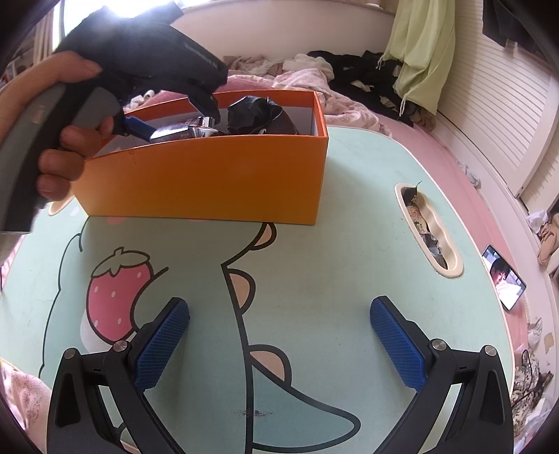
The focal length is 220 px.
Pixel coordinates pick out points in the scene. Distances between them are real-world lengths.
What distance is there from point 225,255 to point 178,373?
81mm

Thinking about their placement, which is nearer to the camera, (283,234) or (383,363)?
(383,363)

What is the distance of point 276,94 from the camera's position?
0.19 meters

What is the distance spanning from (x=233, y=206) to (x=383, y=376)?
5.55 inches

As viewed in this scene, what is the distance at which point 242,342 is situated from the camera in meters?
0.10

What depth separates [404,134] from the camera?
645 millimetres

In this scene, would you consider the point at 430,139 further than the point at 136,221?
Yes

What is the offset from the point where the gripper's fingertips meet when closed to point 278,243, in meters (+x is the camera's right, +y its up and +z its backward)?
(-0.001, 0.032, -0.015)

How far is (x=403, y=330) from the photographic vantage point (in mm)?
74

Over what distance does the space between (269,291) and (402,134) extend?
0.82m

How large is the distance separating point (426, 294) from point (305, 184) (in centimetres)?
10.8

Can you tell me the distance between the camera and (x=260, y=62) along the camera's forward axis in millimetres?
894

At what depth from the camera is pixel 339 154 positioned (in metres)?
0.22

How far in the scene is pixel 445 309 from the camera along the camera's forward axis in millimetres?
106

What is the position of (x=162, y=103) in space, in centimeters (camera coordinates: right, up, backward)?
(-14.0, 16.0, -19.3)

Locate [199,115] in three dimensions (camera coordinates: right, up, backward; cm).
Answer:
(-9.0, 13.8, -20.4)

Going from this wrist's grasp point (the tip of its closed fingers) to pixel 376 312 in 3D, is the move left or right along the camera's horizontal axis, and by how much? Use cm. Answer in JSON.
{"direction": "right", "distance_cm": 5.0}

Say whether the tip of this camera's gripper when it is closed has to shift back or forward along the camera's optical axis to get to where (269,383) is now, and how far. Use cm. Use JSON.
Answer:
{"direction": "back", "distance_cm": 4.0}

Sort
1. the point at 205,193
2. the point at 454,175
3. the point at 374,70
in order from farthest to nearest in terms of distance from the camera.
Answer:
the point at 374,70, the point at 454,175, the point at 205,193

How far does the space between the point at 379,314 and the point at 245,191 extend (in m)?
0.11

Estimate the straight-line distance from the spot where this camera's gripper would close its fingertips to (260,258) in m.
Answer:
0.03

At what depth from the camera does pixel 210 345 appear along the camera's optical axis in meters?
0.10

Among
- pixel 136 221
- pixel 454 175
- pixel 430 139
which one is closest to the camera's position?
pixel 136 221

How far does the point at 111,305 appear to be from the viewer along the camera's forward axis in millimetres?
111

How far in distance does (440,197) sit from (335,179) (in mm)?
120

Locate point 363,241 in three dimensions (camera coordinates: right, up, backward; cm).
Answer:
(5.9, -0.3, -14.4)

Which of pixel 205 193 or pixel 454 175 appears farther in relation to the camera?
pixel 454 175
